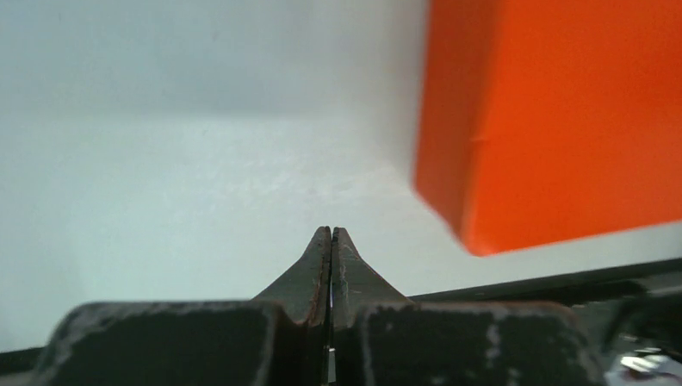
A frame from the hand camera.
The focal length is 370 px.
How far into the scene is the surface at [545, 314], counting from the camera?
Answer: 3.3 cm
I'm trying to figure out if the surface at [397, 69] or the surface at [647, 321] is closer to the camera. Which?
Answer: the surface at [397, 69]
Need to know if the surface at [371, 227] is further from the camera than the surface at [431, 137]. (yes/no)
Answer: yes
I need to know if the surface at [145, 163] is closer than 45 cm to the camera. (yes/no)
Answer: yes
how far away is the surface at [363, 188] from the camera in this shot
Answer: 23.3 cm
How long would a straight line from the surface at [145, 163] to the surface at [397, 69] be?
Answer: 14.3 cm
